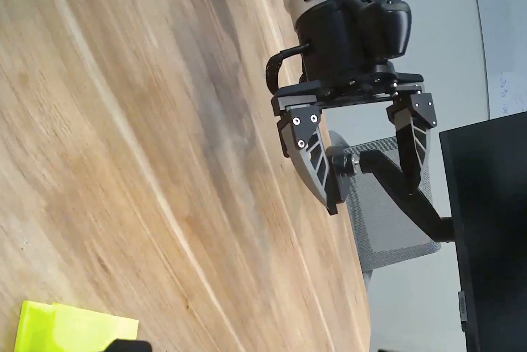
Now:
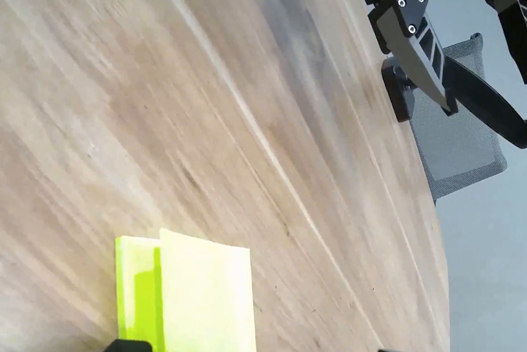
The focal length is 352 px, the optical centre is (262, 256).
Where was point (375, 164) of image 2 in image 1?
[295, 244]
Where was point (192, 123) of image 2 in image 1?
[112, 220]
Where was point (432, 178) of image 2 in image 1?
[370, 250]
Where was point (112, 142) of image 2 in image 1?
[41, 238]
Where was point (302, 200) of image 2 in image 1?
[208, 278]
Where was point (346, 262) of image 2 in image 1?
[245, 332]
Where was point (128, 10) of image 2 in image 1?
[72, 131]
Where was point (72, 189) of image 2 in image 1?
[5, 273]
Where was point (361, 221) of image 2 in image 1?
[269, 296]
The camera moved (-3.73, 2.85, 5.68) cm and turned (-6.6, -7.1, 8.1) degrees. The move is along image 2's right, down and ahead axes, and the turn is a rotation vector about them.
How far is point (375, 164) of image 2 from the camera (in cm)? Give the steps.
Same point in image 1: (295, 244)
Lens distortion: small
Corrected for the turn = (295, 244) rotated by (6.6, 7.1, -8.1) degrees = (335, 195)
Disparity in x = 335 - 375 = -40 px
Pixels from centre = 335 - 262 = 73 px
Depth = (focal length * move right - pixels from centre * move ahead) / disparity = (352 * (-3.73) - 73 * 5.68) / (-40) = (-1312.96 - 414.64) / (-40) = -1727.6 / (-40) = 43.2 cm
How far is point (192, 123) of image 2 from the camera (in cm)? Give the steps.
Same point in image 1: (112, 220)
Lens distortion: small
Corrected for the turn = (112, 220) rotated by (6.6, 7.1, -8.1) degrees = (153, 199)
Disparity in y = 199 - 123 = 76 px
Pixels from centre = 199 - 256 = -57 px
Depth = (focal length * move down - pixels from centre * move ahead) / disparity = (352 * 2.85 - (-57) * 5.68) / 76 = (1003.2 - (-323.76)) / 76 = 1326.96 / 76 = 17.5 cm
